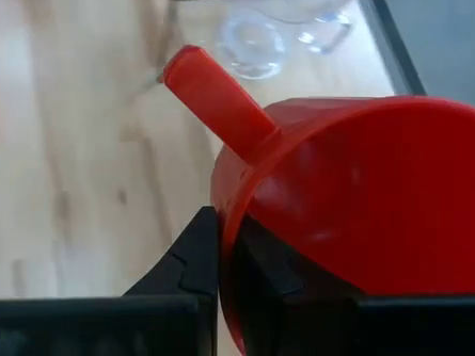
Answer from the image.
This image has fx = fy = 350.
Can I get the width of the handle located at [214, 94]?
My estimate is 1.4 cm.
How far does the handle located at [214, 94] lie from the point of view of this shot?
About 9.3 cm.
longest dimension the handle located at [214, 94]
Estimated 3.3 cm.
